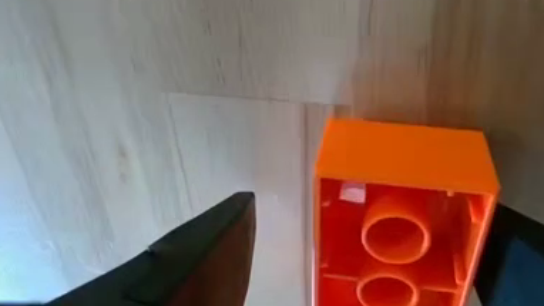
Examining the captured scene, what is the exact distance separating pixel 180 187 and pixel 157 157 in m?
0.01

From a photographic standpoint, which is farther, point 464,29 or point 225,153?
point 225,153

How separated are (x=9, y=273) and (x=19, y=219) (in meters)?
0.03

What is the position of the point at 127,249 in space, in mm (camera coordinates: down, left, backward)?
(29, 42, -144)

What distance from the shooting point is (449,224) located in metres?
0.09

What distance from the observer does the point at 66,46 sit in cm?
10.8

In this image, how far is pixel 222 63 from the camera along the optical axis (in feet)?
0.33

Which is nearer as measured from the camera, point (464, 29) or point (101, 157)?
point (464, 29)

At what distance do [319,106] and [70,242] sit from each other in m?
0.09

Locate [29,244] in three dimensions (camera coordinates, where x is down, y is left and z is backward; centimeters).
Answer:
(2.8, 7.5, -15.3)

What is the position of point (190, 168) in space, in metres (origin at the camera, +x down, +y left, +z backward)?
(0.004, 0.020, -0.120)

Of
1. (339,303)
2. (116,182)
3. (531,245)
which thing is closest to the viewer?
(531,245)

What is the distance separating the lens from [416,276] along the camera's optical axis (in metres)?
0.09

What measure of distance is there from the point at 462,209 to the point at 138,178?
8.2 centimetres

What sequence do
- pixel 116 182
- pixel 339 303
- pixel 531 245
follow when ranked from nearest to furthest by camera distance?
pixel 531 245 < pixel 339 303 < pixel 116 182

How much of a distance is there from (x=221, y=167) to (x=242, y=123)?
0.01m

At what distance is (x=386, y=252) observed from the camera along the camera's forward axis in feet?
0.28

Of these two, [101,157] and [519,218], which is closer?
[519,218]

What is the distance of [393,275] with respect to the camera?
8.9cm

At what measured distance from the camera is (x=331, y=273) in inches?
3.71

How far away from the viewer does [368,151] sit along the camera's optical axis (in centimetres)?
8.4

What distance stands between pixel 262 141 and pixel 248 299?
6.0 cm

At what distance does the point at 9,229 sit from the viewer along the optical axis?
151 millimetres
